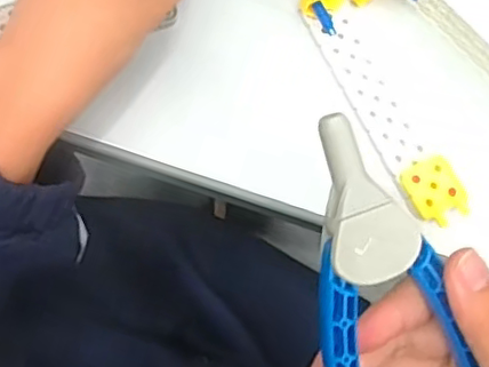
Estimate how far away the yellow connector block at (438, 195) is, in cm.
32.1
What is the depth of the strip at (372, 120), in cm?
33.9
